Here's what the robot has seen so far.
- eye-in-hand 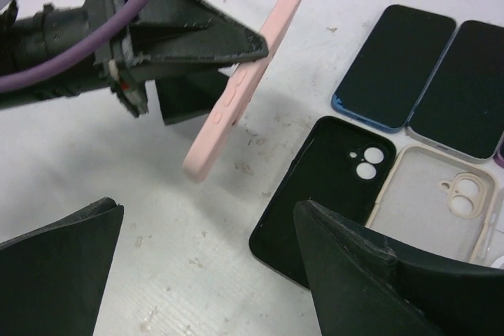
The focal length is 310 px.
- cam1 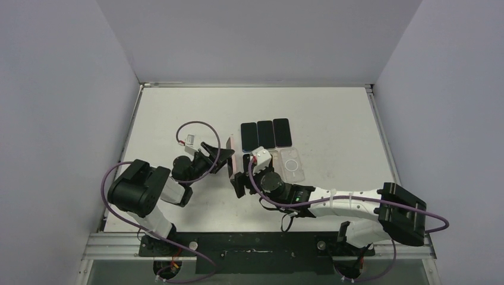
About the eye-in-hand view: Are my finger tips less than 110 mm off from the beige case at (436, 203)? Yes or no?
No

